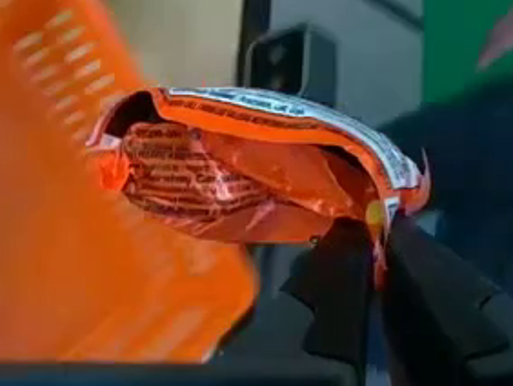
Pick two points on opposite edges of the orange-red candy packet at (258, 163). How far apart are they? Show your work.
True size ≈ 2.7 cm
Opposite edges: (257, 241), (259, 92)
Size in the image = √((259 − 257)² + (241 − 92)²) = 149 px
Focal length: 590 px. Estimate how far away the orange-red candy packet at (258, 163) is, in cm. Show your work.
Distance = focal length × true size ÷ size in the image = 590 × 2.7 ÷ 149 = 10.7 cm
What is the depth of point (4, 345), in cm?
21.9
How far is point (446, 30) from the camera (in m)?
2.054
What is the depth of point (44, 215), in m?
0.243
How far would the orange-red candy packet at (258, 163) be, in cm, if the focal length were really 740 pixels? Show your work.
Distance = focal length × true size ÷ size in the image = 740 × 2.7 ÷ 149 = 13.4 cm
